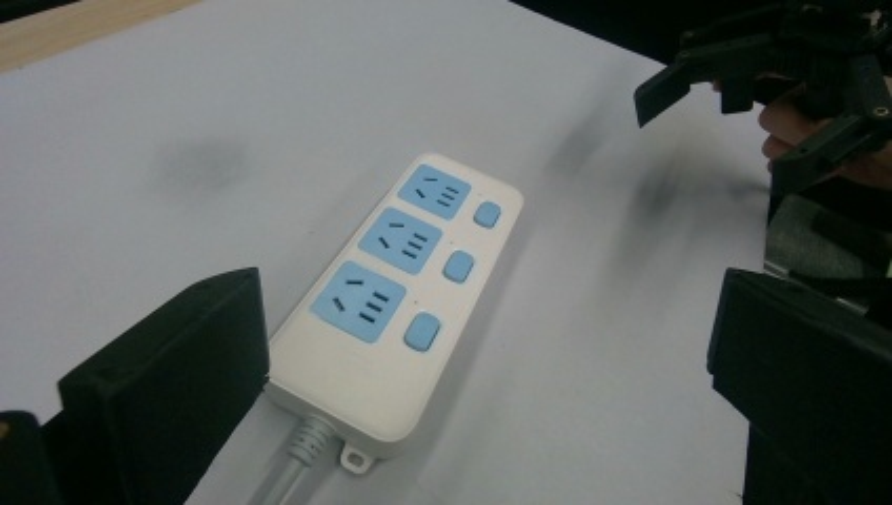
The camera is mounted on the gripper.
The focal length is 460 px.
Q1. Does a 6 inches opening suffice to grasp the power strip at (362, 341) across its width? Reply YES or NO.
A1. YES

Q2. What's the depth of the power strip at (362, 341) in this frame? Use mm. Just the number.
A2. 199

